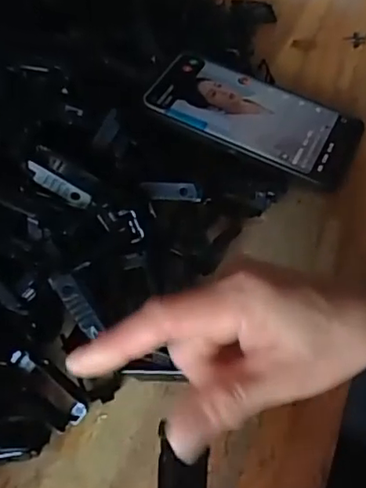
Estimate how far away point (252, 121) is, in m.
0.429
